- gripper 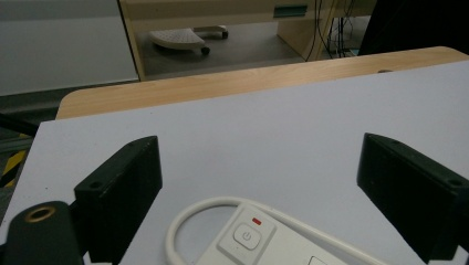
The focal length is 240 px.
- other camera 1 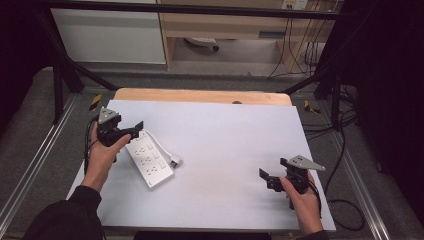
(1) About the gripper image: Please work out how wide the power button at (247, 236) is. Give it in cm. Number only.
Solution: 1.7
